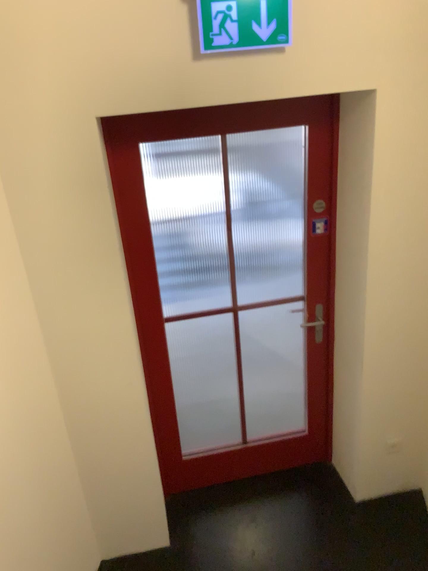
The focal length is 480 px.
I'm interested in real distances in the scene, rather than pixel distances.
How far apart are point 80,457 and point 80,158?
1321 millimetres

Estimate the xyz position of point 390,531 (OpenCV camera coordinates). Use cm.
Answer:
(90, 127, 247)

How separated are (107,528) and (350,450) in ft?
4.26

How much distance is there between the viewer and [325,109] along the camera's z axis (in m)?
2.10

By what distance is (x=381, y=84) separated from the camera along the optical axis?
1.78 metres

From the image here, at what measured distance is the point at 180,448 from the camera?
293 cm

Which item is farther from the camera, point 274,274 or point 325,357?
point 274,274

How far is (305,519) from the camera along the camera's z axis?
2.57m

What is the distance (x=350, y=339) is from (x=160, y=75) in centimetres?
147

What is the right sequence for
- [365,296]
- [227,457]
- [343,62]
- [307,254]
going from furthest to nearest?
[227,457]
[307,254]
[365,296]
[343,62]

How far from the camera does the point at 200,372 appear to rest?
12.6 ft

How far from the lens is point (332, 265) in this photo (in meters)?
2.40

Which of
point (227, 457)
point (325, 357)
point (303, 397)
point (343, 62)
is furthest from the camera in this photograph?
point (303, 397)

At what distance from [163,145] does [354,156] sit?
2.64ft

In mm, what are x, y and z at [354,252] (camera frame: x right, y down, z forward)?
(621, -141, 2141)

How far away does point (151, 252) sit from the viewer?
226cm

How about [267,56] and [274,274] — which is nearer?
[267,56]

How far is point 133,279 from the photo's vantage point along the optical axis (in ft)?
7.32

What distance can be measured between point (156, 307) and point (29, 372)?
718 millimetres

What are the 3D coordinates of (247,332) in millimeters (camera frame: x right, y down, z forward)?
(252, 375, 3725)

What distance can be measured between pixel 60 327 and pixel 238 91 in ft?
3.68

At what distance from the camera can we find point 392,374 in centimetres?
235

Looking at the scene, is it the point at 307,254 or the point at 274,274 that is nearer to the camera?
the point at 307,254
